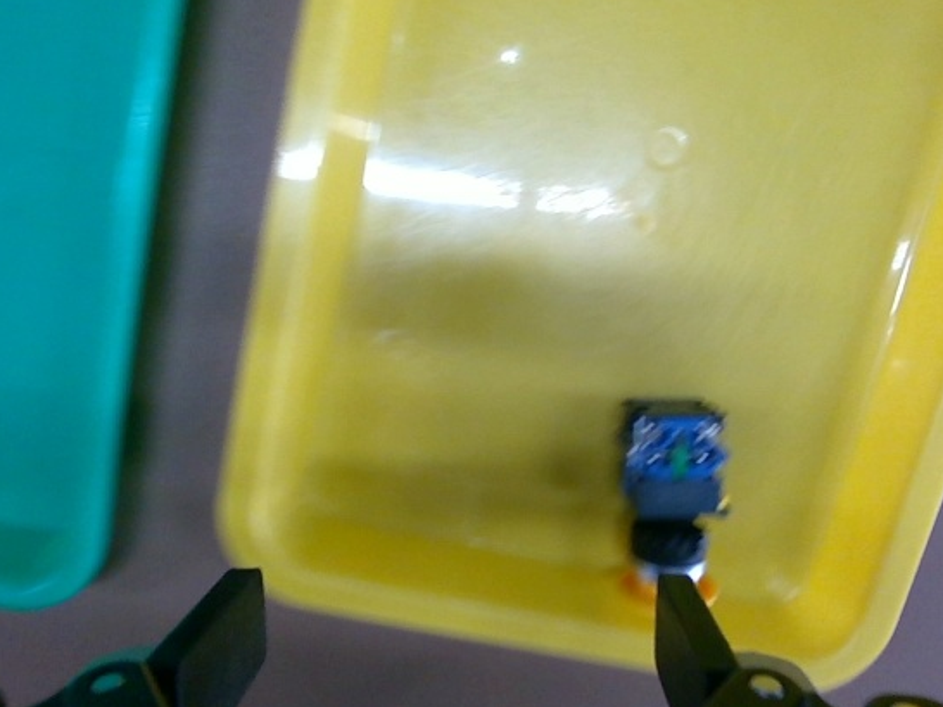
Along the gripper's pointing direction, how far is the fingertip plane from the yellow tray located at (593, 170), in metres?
About 0.103 m, forward only.
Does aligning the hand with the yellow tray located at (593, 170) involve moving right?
yes
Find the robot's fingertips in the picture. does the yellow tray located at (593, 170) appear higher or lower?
The yellow tray located at (593, 170) is higher in the picture.
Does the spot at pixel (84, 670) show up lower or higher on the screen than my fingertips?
The spot at pixel (84, 670) is lower in the image.
